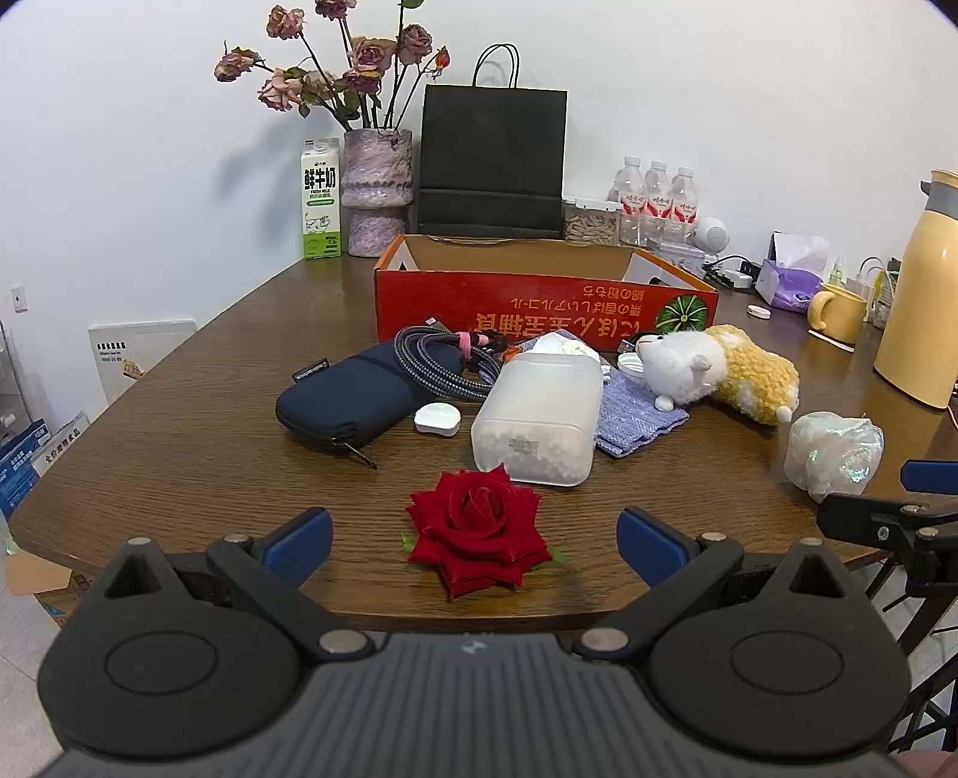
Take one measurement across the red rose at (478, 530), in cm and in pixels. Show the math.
Physical span ≈ 5.3 cm
Edge pixels: (414, 542), (535, 520)
Apparent span = √((535 - 414)² + (542 - 520)²) = 123 px
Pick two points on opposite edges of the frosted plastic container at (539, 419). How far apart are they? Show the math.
Physical span ≈ 6.3 cm
Edge pixels: (480, 408), (596, 425)
Apparent span = √((596 - 480)² + (425 - 408)²) = 117 px
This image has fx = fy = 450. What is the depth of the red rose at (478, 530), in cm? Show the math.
Distance = focal length × physical span / apparent span = 450 × 5.3 / 123 = 19.4 cm
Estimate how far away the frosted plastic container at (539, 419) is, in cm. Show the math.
Distance = focal length × physical span / apparent span = 450 × 6.3 / 117 = 24.2 cm
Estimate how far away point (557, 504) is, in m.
0.231
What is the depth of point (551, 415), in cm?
22.7
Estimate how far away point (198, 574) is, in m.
0.080
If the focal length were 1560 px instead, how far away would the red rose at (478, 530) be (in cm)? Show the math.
Distance = focal length × physical span / apparent span = 1560 × 5.3 / 123 = 67.2 cm
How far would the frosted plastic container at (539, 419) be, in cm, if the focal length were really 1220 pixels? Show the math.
Distance = focal length × physical span / apparent span = 1220 × 6.3 / 117 = 65.7 cm
